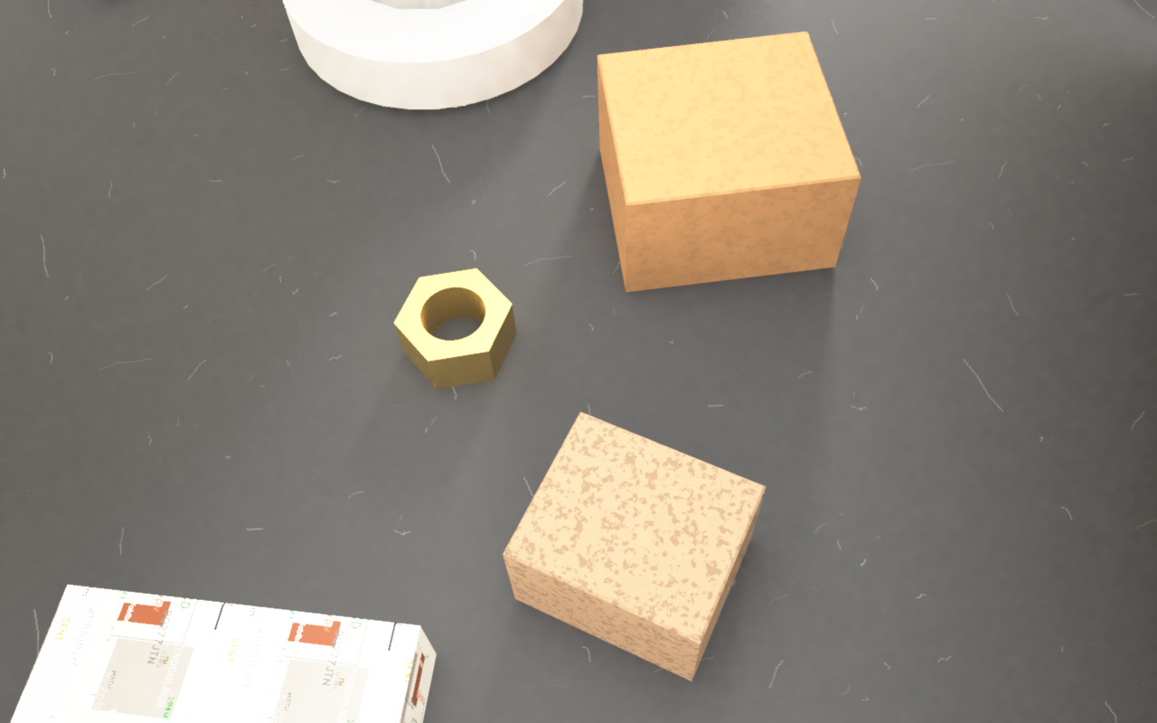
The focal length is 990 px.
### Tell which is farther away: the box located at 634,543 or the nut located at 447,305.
The nut

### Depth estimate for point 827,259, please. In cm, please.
39.3 centimetres

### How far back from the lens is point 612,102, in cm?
37.8 centimetres

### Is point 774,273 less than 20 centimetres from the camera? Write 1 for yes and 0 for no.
0

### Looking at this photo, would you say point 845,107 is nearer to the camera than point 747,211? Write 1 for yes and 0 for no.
0

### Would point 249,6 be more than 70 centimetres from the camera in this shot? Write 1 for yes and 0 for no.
0

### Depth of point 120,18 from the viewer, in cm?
49.9 centimetres

